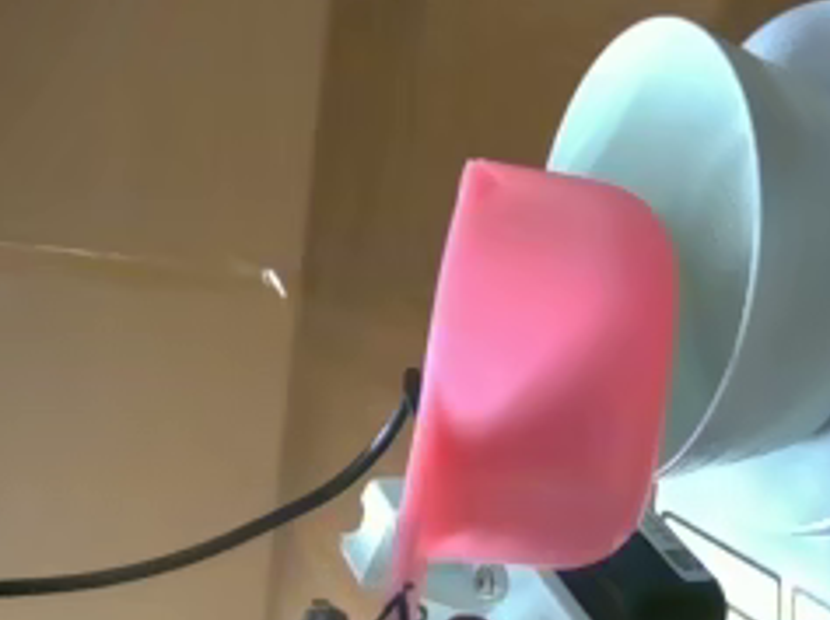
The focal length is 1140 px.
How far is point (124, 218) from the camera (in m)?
1.05
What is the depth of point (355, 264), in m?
0.91
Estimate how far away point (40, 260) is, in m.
1.03
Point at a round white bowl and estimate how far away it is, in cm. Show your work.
Position in the image: (695, 127)
Endpoints: (658, 20), (813, 429)
Size in pixels = √((813 - 658)² + (429 - 20)²) = 437 px
Actual size ≈ 10.8 cm
Distance = focal length × actual size / size in pixels = 1140 × 10.8 / 437 = 28.2 cm
